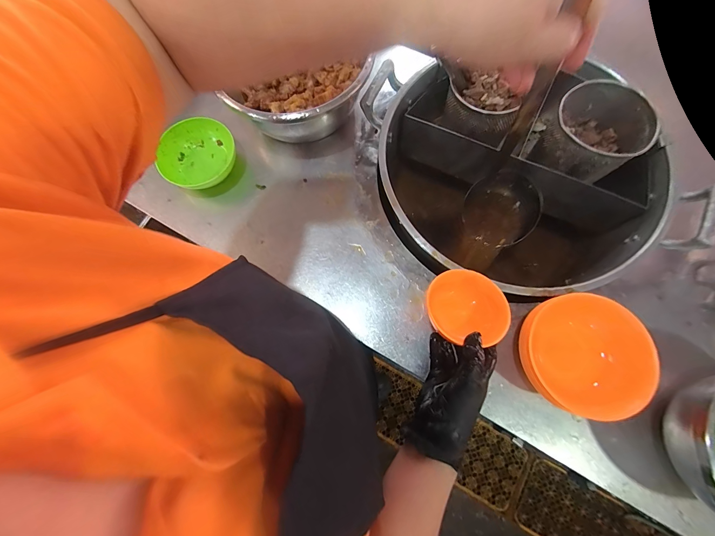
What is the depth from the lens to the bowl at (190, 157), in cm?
52.9
